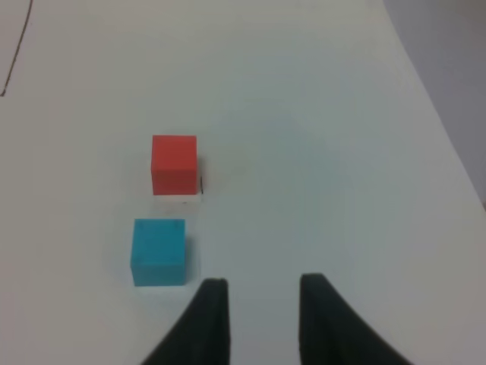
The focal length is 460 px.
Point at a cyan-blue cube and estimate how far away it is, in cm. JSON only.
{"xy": [157, 261], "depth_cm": 35.3}
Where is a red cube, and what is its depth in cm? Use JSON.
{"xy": [175, 152], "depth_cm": 41.6}
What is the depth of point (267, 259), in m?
0.405
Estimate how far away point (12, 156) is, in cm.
44.6
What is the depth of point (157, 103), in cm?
51.4
